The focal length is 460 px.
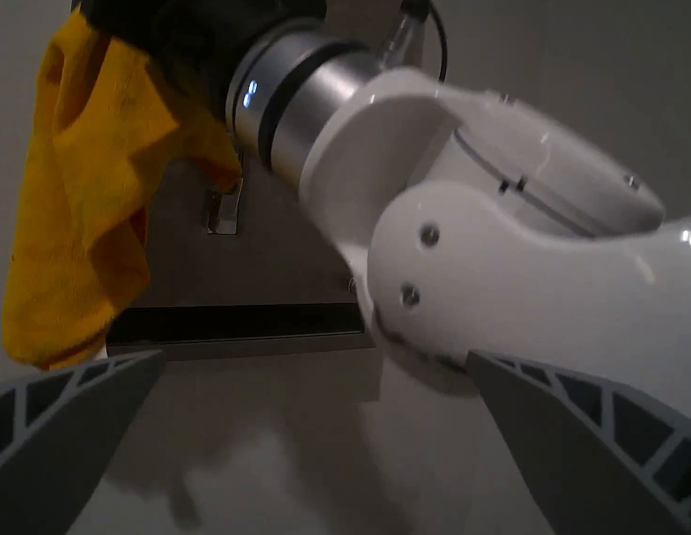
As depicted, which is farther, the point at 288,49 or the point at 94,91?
the point at 94,91

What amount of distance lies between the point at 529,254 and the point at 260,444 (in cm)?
47.6

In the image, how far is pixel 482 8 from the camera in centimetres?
54.0

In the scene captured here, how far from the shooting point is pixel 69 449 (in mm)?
74

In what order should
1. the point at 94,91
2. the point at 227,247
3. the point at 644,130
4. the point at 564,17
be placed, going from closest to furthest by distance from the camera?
the point at 94,91 → the point at 227,247 → the point at 644,130 → the point at 564,17

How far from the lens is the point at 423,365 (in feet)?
0.503

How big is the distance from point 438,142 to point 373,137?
2.4cm

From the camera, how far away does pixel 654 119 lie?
508mm

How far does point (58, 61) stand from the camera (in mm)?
240

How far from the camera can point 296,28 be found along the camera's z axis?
188 millimetres

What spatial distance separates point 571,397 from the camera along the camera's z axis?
3.42 inches

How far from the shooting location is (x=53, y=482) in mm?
70

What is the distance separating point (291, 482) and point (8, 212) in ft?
1.419

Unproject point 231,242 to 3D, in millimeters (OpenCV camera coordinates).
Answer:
(-101, -21, 400)

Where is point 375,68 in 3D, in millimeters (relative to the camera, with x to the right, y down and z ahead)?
(13, -79, 176)

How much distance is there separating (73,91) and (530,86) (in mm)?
575

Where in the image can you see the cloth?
(86, 222)
